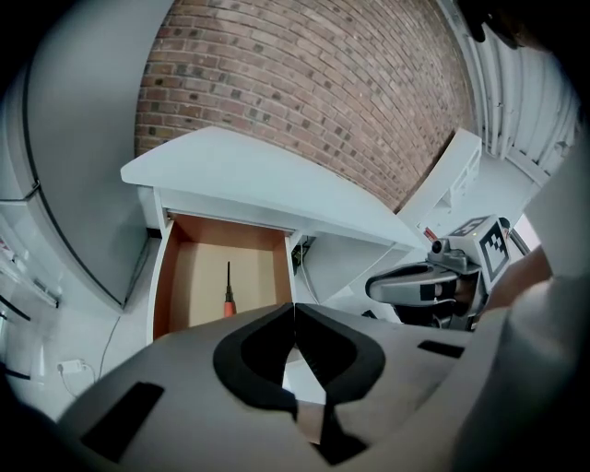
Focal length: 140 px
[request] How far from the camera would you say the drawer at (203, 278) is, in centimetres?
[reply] Seen from the camera, the drawer at (203, 278) lies at a depth of 31.6 centimetres.
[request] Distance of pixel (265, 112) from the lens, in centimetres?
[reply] Seen from the camera, pixel (265, 112) lies at a depth of 52.2 centimetres.
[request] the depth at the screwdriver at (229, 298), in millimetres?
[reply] From the lens, the screwdriver at (229, 298) is about 320 millimetres away.
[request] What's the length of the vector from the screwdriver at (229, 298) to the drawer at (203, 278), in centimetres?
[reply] A string stretched from the screwdriver at (229, 298) to the drawer at (203, 278) would measure 8.4 centimetres.
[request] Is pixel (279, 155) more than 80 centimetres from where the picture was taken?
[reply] No
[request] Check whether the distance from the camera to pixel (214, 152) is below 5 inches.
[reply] No
